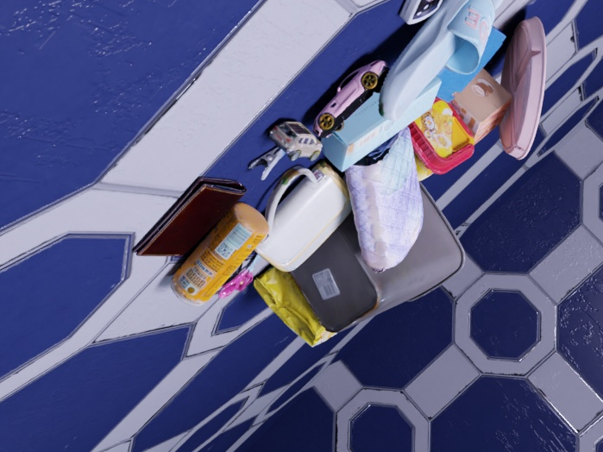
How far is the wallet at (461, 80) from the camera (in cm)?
115.8
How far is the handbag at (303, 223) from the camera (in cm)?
112.7
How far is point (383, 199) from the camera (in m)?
1.133
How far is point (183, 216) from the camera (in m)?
0.918
